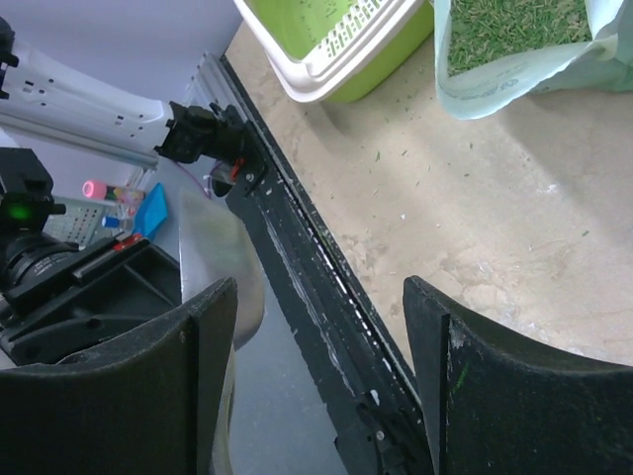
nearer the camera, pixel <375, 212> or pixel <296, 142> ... Pixel <375, 212>.
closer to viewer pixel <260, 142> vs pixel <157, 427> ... Pixel <157, 427>.
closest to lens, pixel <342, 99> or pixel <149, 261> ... Pixel <149, 261>.
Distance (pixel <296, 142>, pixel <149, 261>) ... 0.392 metres.
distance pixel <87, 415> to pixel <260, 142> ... 0.649 metres.
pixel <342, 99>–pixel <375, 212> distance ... 0.154 metres.
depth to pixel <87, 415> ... 0.056 metres.
